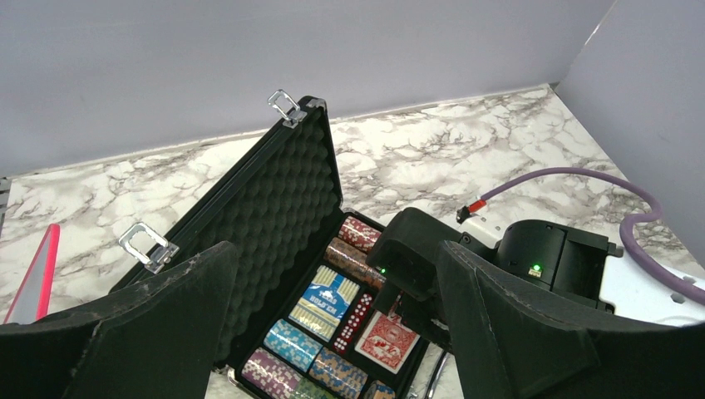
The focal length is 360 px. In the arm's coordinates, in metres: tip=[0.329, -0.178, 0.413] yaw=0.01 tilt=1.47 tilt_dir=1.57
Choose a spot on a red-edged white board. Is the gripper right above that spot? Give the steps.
Red-edged white board: at (37, 278)
Going straight down, the gripper lands at: (321, 381)
Offset right in the picture ≈ -0.247 m
Offset up in the picture ≈ 0.049 m
Picture right, in the arm's axes = (cos(yaw), sin(yaw)) = (cos(0.01), sin(0.01)) = (1.000, 0.010)
Picture up, in the arm's axes = (-sin(yaw), cos(yaw)) = (-0.010, 1.000)
Move = offset right × picture right + offset up × picture up = -0.247 × (1.000, 0.010) + 0.049 × (-0.010, 1.000) = (-0.247, 0.047) m
Target = tip + move = (0.329, -0.178) + (-0.247, 0.047) = (0.082, -0.131) m
Length of the move = √((-0.247)² + 0.047²) = 0.251 m
Lined up (within 0.02 m)? 0.251 ≥ 0.02, so no
